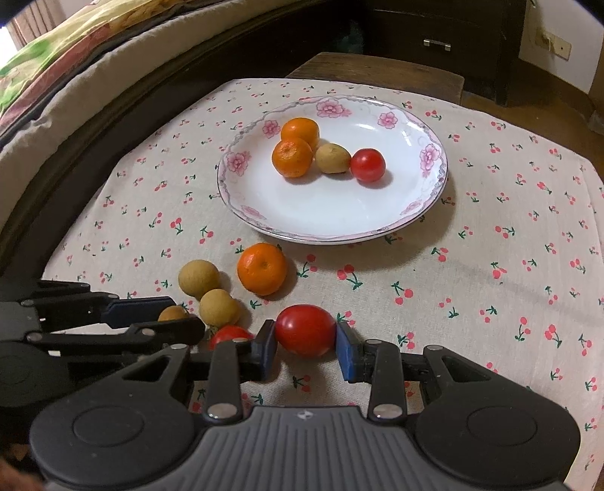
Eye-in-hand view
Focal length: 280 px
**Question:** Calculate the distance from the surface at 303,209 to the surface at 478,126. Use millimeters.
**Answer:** My estimate is 228 mm.

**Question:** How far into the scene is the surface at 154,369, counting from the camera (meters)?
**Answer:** The surface at 154,369 sits about 0.073 m away.

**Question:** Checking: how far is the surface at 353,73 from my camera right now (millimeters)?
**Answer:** I'd say 365 mm.

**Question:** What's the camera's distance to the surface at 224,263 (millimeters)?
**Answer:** Looks like 210 mm.

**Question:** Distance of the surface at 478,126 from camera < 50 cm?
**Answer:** yes

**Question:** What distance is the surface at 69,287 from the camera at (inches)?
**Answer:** Roughly 5.5 in from the viewpoint.

